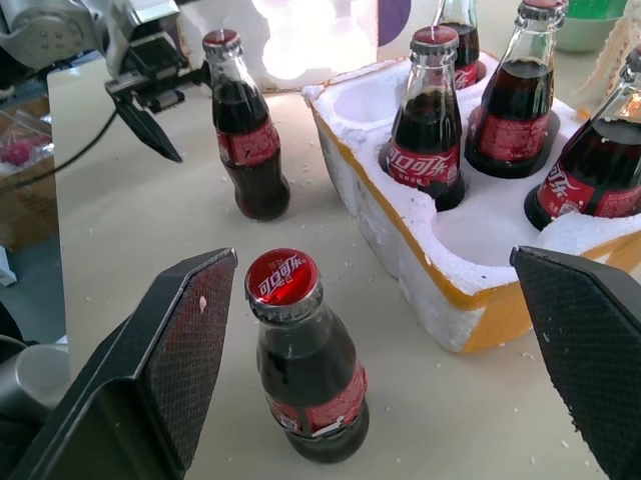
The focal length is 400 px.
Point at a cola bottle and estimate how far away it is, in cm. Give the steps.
Pixel: (312, 372)
Opposite edges: (261, 375), (349, 337)
Size in the image = √((349 - 261)² + (375 - 337)²) = 96 px
Physical size ≈ 4.4 cm
Depth = focal length · physical size / size in the image = 400 · 4.4 / 96 = 18.3 cm
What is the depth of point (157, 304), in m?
0.067
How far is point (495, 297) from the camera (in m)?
0.217
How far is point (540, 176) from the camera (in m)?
0.301
